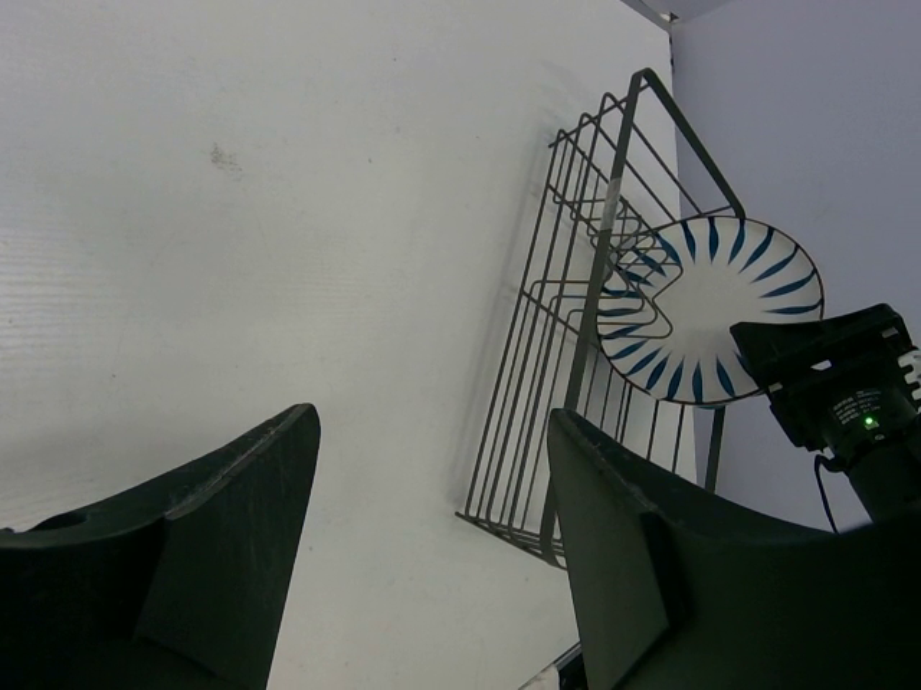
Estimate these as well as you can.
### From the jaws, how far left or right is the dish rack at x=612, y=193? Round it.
5 inches right.

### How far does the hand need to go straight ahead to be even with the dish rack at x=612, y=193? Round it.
~11 inches.

